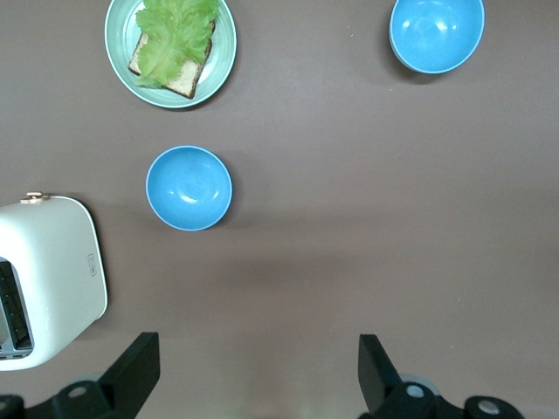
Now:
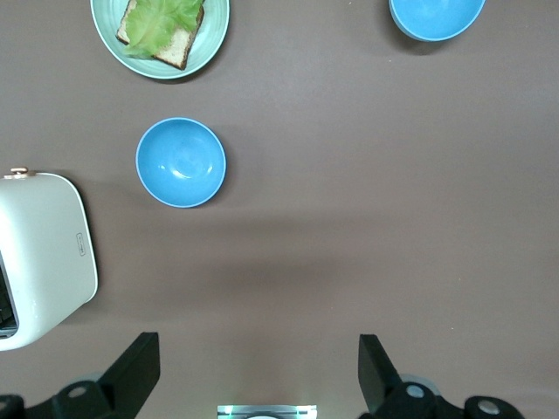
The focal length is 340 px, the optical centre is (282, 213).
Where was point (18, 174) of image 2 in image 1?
[34, 198]
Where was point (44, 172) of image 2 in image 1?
[57, 195]
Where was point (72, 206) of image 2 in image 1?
[84, 228]
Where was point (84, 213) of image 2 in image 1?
[95, 234]
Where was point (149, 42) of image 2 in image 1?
[160, 73]
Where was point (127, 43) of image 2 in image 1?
[139, 74]
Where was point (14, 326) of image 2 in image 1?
[29, 347]
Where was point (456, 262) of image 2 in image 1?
[455, 282]
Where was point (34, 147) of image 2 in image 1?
[49, 171]
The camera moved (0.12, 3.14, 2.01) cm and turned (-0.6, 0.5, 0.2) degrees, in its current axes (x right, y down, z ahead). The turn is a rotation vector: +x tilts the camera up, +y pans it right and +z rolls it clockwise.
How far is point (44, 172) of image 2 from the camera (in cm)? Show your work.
Same point in image 1: (57, 195)
Lens distortion: small
Corrected for the turn = (57, 195) rotated by (0.6, -0.5, -0.2) degrees = (53, 192)
Parallax in y = 192 − 172 = 20 px
Pixels from centre = 192 − 213 = -21 px
Depth = (focal length × move down − pixels from centre × move ahead) / parallax = (340 × 3.14 − (-21) × 2.01) / 20 = (1067.6 − (-42.21)) / 20 = 1109.81 / 20 = 55.5 cm
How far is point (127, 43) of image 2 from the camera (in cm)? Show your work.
Same point in image 1: (139, 74)
Lens distortion: small
Corrected for the turn = (139, 74) rotated by (0.6, -0.5, -0.2) degrees = (134, 70)
Parallax in y = 70 − 43 = 27 px
Pixels from centre = 70 − 213 = -143 px
Depth = (focal length × move down − pixels from centre × move ahead) / parallax = (340 × 3.14 − (-143) × 2.01) / 27 = (1067.6 − (-287.43)) / 27 = 1355.03 / 27 = 50.2 cm
